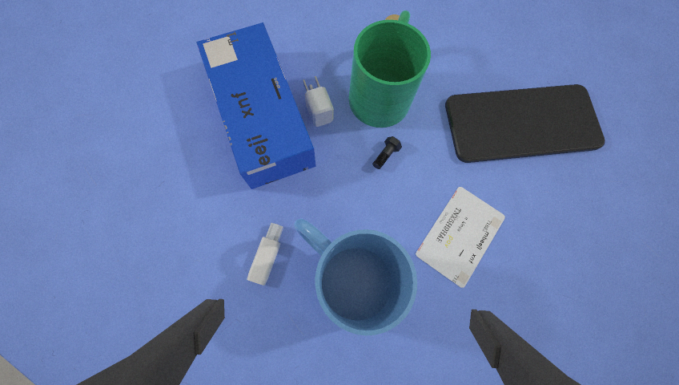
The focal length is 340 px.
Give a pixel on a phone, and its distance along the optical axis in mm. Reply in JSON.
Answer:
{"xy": [523, 123], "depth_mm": 360}

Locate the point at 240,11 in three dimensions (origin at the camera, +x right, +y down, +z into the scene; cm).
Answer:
(-11.6, -21.2, 39.9)

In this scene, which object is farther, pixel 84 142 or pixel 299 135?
pixel 84 142

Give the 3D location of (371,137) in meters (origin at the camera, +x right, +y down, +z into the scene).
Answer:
(0.034, -0.058, 0.359)

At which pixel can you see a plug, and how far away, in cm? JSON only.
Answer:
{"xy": [266, 255], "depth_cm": 31.1}

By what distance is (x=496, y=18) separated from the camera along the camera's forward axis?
408 mm

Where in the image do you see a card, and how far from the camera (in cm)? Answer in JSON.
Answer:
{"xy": [460, 237], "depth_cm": 33.2}

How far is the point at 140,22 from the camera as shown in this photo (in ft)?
1.281

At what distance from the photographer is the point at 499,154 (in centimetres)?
35.0

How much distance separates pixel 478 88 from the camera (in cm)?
38.0

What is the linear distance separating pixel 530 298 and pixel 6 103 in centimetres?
56.3

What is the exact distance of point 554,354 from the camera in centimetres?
30.5

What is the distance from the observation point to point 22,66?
14.57 inches

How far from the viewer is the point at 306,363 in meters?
0.297

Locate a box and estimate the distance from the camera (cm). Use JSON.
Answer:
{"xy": [256, 106], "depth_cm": 31.3}

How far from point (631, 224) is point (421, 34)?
0.282 meters

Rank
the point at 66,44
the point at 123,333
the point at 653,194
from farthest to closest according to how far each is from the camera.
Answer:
1. the point at 66,44
2. the point at 653,194
3. the point at 123,333

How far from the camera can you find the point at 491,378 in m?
0.298

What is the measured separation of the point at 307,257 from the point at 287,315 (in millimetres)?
55

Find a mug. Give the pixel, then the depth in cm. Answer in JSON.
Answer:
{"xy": [362, 279], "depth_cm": 31.5}

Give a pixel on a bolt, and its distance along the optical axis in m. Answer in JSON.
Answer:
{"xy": [387, 151], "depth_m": 0.342}

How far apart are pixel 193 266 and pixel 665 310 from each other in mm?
444

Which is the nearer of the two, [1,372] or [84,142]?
[84,142]
